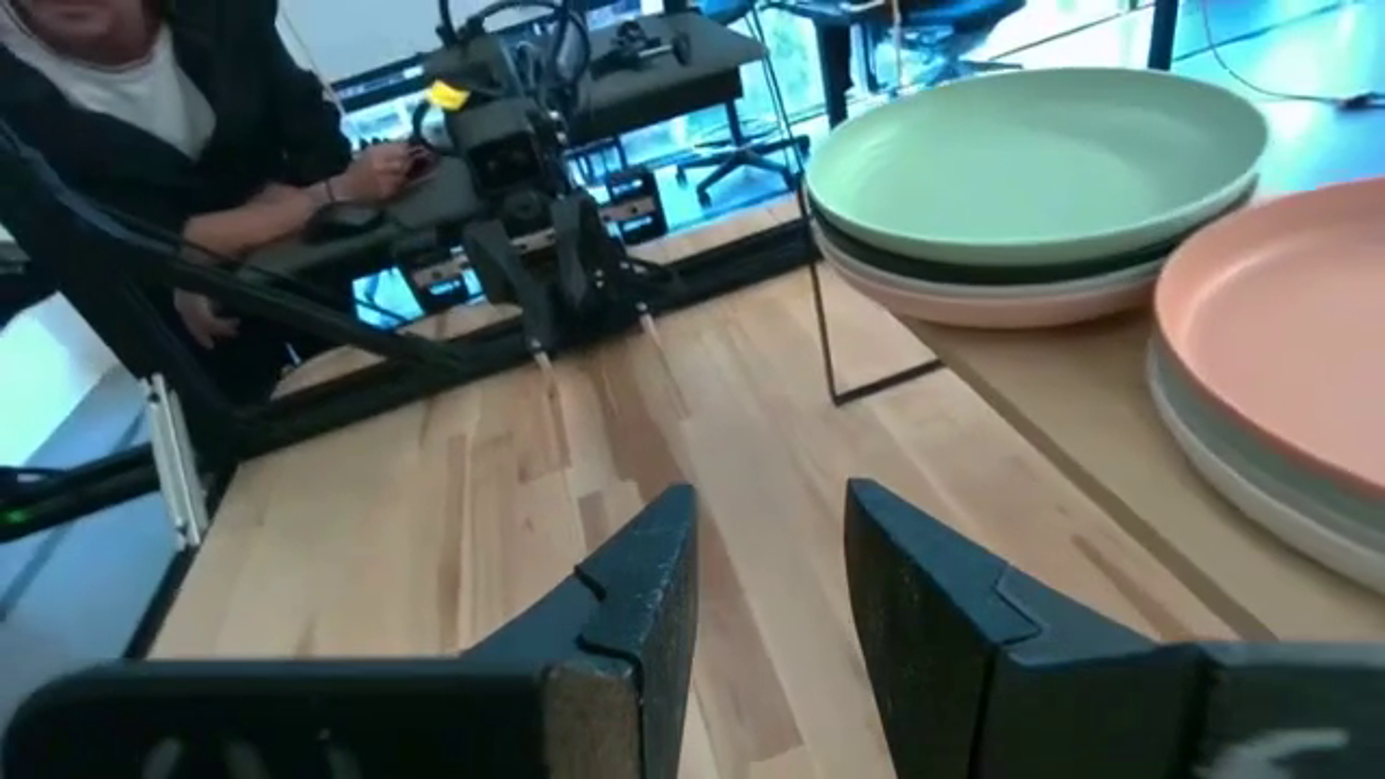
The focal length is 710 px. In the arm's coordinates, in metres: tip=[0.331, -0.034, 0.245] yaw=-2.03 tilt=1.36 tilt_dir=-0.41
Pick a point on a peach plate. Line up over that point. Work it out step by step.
Peach plate: pixel (1271, 282)
Spot straight below the gripper: below the image
Gap right in the image ≈ 0.184 m
Gap up in the image ≈ 0.156 m
Image right, in the arm's axes = (cos(yaw), sin(yaw)) = (cos(-2.03), sin(-2.03)) = (-0.443, -0.896)
Image up, in the arm's axes = (-sin(yaw), cos(yaw)) = (0.896, -0.443)
Move = gap right × image right + gap up × image up = 0.184 × (-0.443, -0.896) + 0.156 × (0.896, -0.443) = (0.058, -0.234) m
New position = tip + move = (0.331, -0.034) + (0.058, -0.234) = (0.389, -0.268) m
Length of the move = √(0.058² + (-0.234)²) = 0.241 m
Lined up before the move (within 0.02 m)? 0.241 ≥ 0.02, so no
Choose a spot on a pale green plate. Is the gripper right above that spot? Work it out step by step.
Pale green plate: pixel (1026, 165)
Spot straight below the gripper: below the image
Gap right in the image ≈ 0.147 m
Gap up in the image ≈ 0.290 m
Image right, in the arm's axes = (cos(yaw), sin(yaw)) = (cos(-2.03), sin(-2.03)) = (-0.443, -0.896)
Image up, in the arm's axes = (-sin(yaw), cos(yaw)) = (0.896, -0.443)
Move = gap right × image right + gap up × image up = 0.147 × (-0.443, -0.896) + 0.290 × (0.896, -0.443) = (0.195, -0.260) m
New position = tip + move = (0.331, -0.034) + (0.195, -0.260) = (0.526, -0.294) m
Length of the move = √(0.195² + (-0.260)²) = 0.325 m
Lined up (within 0.02 m)? 0.325 ≥ 0.02, so no
